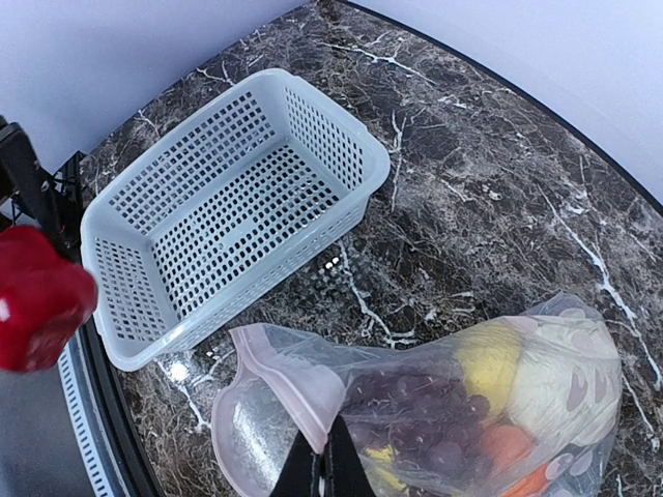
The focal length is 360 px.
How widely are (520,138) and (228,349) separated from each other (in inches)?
17.96

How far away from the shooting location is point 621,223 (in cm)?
32.2

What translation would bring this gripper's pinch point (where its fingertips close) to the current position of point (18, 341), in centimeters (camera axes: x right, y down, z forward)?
(-12.1, -1.5, 0.8)

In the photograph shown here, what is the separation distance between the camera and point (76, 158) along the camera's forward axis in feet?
2.272

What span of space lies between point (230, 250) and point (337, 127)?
0.203 m

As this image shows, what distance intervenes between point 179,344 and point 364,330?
19.8 centimetres

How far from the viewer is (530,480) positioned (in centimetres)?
20.2

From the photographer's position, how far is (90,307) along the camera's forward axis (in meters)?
0.143

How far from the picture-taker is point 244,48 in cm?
67.5

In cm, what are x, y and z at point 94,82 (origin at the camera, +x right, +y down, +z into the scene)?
(-49.9, -36.7, 61.1)

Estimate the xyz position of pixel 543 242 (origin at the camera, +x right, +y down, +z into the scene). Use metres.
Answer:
(0.247, -0.007, 0.344)

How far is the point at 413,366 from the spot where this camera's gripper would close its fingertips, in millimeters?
170

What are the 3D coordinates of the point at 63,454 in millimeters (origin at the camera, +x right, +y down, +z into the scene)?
(-393, 312, 378)

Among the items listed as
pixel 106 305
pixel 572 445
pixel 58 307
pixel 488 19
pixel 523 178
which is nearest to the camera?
pixel 58 307

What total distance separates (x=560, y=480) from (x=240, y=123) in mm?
543

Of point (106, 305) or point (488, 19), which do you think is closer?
point (106, 305)

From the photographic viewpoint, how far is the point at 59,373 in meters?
0.440

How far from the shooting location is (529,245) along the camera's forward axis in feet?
1.140

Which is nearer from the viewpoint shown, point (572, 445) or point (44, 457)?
point (572, 445)

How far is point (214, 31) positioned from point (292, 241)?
643mm

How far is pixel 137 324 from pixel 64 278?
0.266m

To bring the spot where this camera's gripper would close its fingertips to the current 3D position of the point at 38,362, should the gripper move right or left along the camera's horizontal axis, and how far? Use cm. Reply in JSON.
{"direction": "left", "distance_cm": 12.5}

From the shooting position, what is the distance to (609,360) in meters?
0.225

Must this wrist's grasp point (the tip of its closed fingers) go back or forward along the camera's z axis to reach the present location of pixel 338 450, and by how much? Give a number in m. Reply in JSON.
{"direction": "back", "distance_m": 0.021}

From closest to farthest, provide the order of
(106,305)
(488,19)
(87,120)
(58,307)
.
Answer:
(58,307)
(106,305)
(488,19)
(87,120)

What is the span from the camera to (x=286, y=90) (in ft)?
1.388

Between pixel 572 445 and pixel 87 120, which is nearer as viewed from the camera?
pixel 572 445
